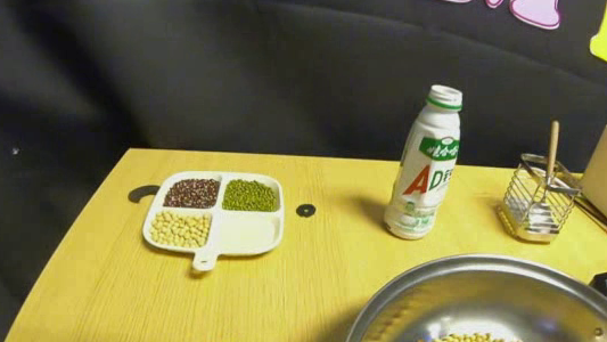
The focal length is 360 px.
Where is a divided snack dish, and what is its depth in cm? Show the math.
Pixel: (245, 233)
Endpoints: (144, 221), (283, 221)
Size in pixels = 283 - 144 = 139 px
Physical size ≈ 16.2 cm
Distance = focal length * physical size / size in pixels = 360 * 16.2 / 139 = 42.0 cm
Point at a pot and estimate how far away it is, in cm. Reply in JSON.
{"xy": [502, 295], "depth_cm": 29.5}
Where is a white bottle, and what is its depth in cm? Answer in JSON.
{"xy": [432, 145], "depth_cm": 37.1}
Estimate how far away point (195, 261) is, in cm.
33.4
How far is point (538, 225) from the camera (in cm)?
43.5
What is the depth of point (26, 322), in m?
0.243
